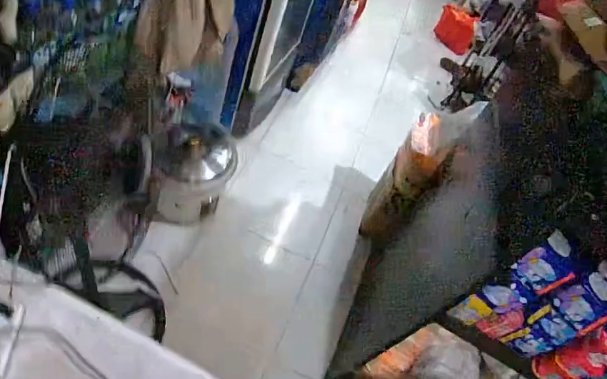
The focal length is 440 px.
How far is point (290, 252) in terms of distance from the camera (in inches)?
61.58

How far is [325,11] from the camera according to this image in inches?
72.80

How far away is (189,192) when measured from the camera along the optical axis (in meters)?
1.39

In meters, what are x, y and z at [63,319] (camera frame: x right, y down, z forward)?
(-0.325, 0.172, 0.515)

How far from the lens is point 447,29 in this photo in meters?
3.05

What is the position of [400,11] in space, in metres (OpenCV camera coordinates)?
(0.842, -1.487, 3.386)

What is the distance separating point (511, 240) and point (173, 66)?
878mm

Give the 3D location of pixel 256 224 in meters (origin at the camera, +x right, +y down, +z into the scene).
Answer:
(-0.172, 0.128, 1.599)

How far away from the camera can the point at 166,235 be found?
1.36m

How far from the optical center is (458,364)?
1063mm

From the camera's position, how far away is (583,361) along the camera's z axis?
31.15 inches

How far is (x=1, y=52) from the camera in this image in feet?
2.44

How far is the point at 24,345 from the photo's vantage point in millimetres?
452
